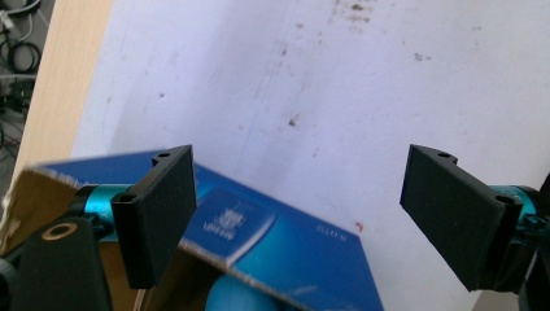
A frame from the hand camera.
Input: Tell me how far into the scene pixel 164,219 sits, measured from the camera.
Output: approximately 8.0 centimetres
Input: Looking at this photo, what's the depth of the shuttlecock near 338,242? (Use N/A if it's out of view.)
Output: N/A
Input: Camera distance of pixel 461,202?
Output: approximately 7.7 centimetres
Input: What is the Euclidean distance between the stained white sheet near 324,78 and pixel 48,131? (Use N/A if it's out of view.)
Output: approximately 36.6 centimetres
